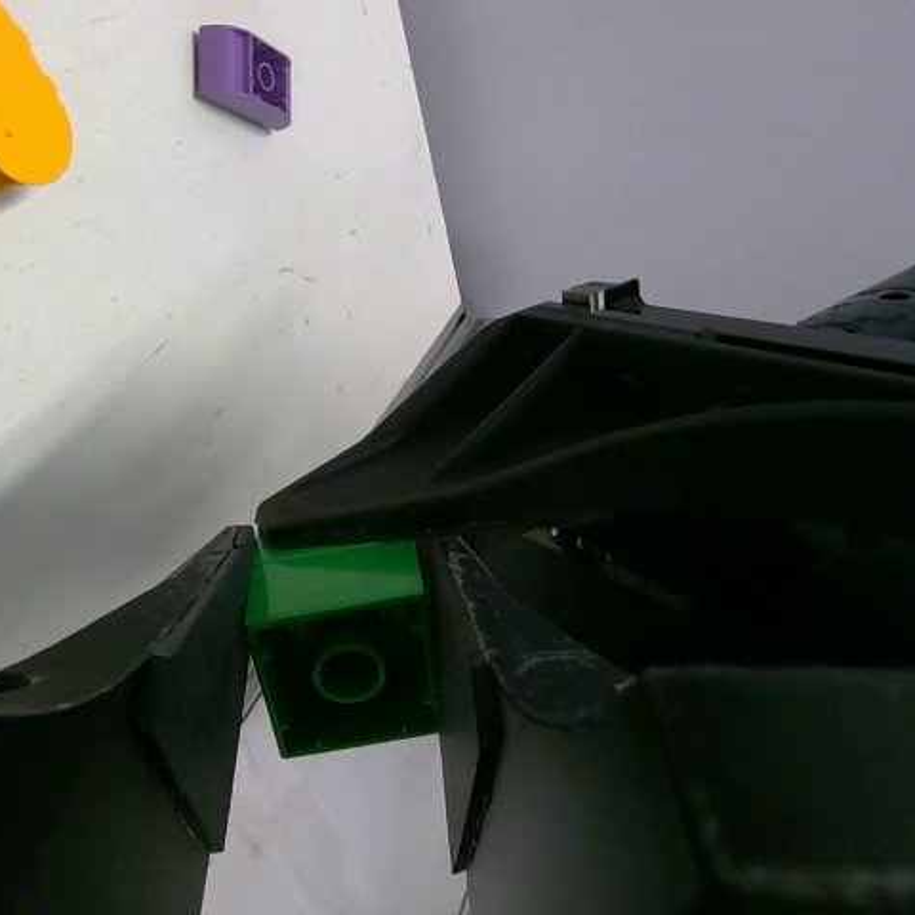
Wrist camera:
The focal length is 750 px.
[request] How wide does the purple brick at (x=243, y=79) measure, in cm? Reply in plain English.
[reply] The purple brick at (x=243, y=79) is approximately 3.7 centimetres in width.
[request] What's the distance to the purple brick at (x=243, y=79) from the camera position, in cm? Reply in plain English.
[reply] The purple brick at (x=243, y=79) is at a depth of 36.4 centimetres.
